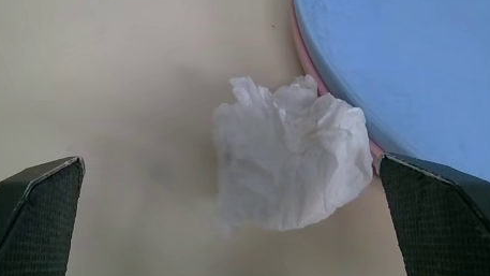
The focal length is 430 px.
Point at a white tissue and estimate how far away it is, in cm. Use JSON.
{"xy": [294, 155], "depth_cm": 12.3}
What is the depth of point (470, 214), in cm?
6.8
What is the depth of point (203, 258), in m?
0.14
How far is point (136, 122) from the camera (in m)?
0.17
